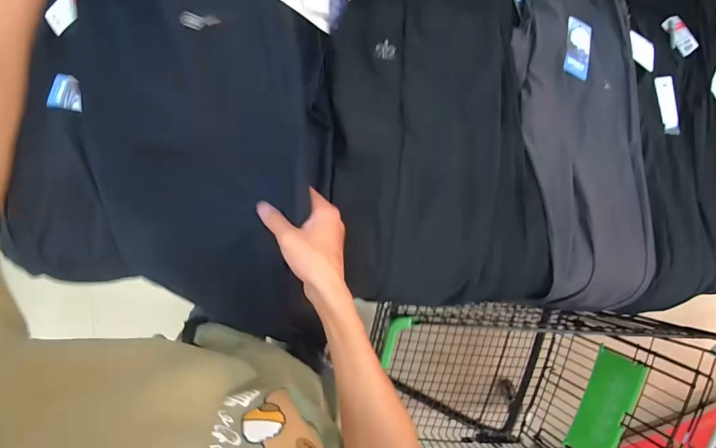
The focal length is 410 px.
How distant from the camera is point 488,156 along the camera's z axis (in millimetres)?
498

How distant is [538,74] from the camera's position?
55.2 cm

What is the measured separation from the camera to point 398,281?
476 millimetres

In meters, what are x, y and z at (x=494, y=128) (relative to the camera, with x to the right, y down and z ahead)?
(0.185, -0.125, 0.512)

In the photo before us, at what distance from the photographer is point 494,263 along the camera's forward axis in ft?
1.579

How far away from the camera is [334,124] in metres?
0.517

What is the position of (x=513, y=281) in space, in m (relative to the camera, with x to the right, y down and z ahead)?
(0.201, 0.068, 0.494)

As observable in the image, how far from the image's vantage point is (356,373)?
380 mm

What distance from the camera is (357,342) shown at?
1.271ft

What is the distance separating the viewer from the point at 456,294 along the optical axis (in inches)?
19.06

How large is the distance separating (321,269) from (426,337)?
60.1 cm

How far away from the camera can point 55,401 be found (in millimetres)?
171

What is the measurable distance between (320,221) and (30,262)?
15.52 inches

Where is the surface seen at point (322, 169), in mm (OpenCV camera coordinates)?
(-43, -66, 496)

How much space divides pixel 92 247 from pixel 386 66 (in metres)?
0.447
